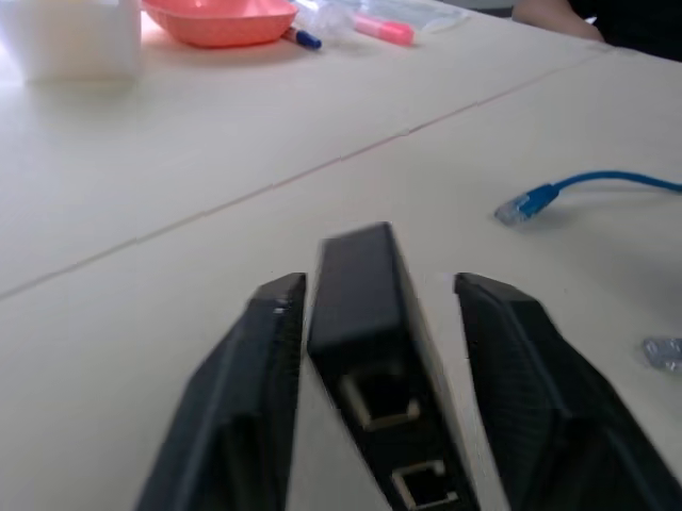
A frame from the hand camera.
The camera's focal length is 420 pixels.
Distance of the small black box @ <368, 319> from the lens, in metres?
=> 0.072 metres.
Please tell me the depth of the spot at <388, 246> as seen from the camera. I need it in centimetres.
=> 10.0 centimetres.
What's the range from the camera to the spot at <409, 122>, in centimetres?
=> 29.4 centimetres.
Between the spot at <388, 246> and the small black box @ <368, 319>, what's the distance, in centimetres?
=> 3.1 centimetres.
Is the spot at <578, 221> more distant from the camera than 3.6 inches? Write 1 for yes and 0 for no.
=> 1
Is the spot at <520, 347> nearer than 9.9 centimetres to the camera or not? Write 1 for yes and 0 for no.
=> 1
